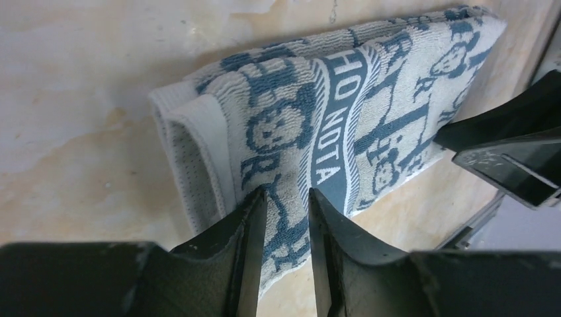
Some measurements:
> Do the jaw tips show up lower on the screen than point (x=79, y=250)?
No.
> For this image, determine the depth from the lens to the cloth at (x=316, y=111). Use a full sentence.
Looking through the camera, the cloth is about 13.1 centimetres away.
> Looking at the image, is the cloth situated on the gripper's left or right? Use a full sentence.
Compared with the jaws, the cloth is off to the right.
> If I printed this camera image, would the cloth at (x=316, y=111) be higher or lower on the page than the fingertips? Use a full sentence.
The cloth at (x=316, y=111) is higher in the camera image.
